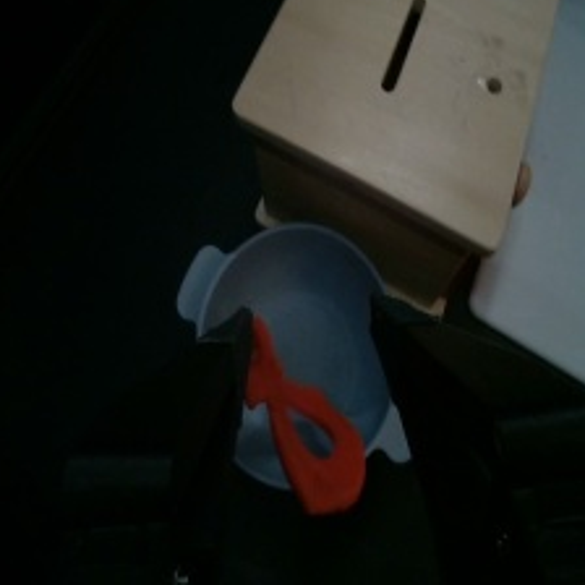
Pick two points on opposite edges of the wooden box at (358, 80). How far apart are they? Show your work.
True size ≈ 13.7 cm
Edge pixels: (266, 34), (518, 160)
Size in the image = √((518 - 266)² + (160 - 34)²) = 282 px
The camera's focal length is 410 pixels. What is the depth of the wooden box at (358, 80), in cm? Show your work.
Distance = focal length × true size / size in the image = 410 × 13.7 / 282 = 19.9 cm
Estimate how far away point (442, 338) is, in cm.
10.4
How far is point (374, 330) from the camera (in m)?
0.145
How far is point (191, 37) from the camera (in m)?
0.408
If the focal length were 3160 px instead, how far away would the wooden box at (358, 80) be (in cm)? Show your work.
Distance = focal length × true size / size in the image = 3160 × 13.7 / 282 = 153.5 cm
